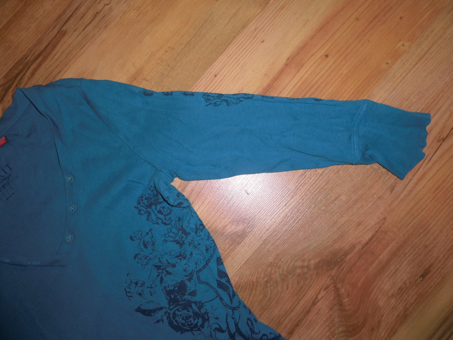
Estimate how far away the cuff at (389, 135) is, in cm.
50.2
